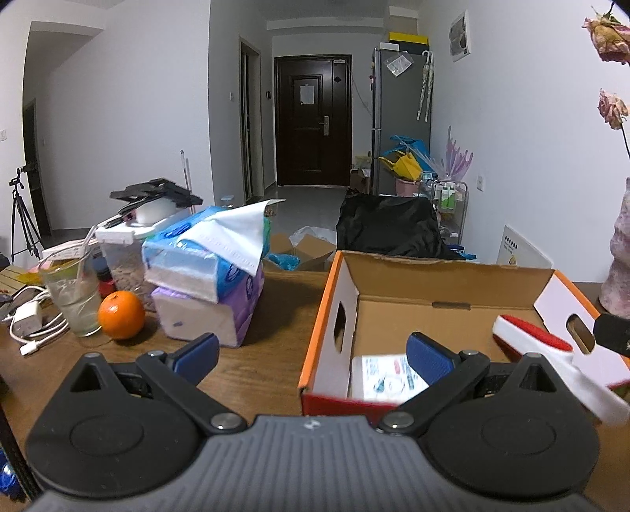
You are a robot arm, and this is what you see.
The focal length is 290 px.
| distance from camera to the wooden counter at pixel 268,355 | 31 cm |
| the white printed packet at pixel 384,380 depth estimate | 22 cm |
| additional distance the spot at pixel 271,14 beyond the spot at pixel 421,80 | 77 cm |
